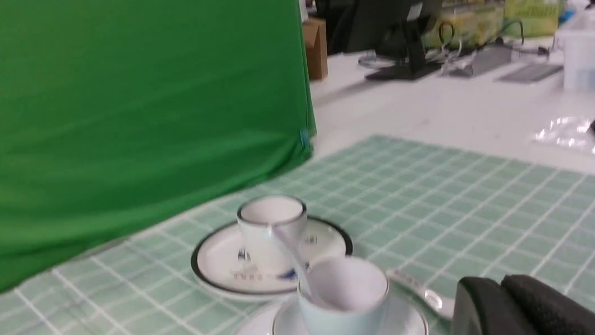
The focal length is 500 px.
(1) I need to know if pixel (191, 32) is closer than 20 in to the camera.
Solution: no
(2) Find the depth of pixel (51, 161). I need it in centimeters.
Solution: I'd say 61.2 cm.
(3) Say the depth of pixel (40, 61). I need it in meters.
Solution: 0.585 m, roughly.
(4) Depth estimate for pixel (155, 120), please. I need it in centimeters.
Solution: Roughly 70.7 cm from the viewpoint.
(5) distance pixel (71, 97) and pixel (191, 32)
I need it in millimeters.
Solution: 196 mm
